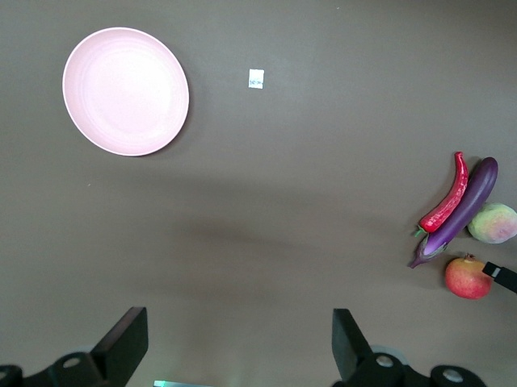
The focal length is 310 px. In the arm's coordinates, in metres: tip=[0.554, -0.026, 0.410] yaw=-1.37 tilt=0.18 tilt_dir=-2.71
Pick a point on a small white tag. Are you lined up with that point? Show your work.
Small white tag: pixel (255, 82)
Going straight down, the gripper lands at: (245, 170)
Error right in the image ≈ 0.022 m
Error up in the image ≈ 0.151 m
Image right, in the arm's axes = (cos(yaw), sin(yaw)) = (cos(-1.37), sin(-1.37)) = (0.199, -0.980)
Image up, in the arm's axes = (-sin(yaw), cos(yaw)) = (0.980, 0.199)
Move = error right × image right + error up × image up = 0.022 × (0.199, -0.980) + 0.151 × (0.980, 0.199) = (0.152, 0.008) m
Target = tip + move = (0.554, -0.026) + (0.152, 0.008) = (0.706, -0.018) m
Length of the move = √(0.152² + 0.008²) = 0.152 m
Lined up (within 0.02 m)? 0.152 ≥ 0.02, so no
